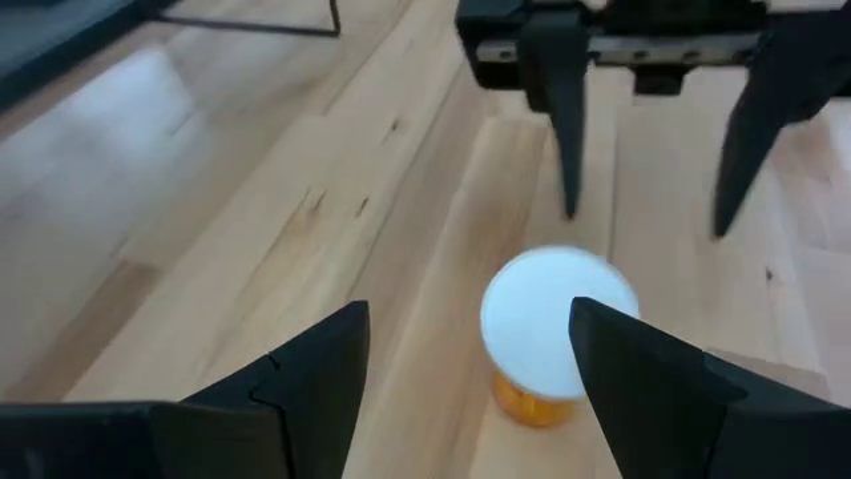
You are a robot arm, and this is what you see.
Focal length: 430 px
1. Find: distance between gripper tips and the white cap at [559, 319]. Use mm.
33 millimeters.
